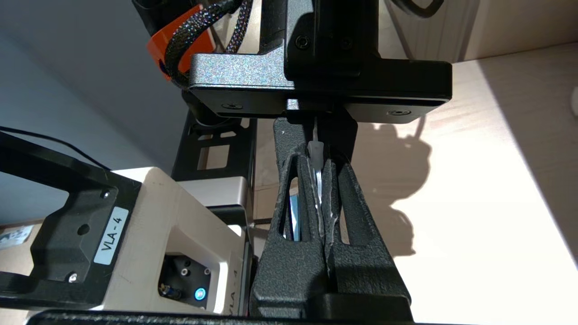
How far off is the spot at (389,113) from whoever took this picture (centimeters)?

14.3

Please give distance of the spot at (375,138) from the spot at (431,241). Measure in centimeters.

13.5

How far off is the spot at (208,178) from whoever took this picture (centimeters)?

51.2

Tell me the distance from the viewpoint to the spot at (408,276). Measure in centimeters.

26.6

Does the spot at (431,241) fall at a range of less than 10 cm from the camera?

No

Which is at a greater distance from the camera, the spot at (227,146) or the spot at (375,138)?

spot at (227,146)

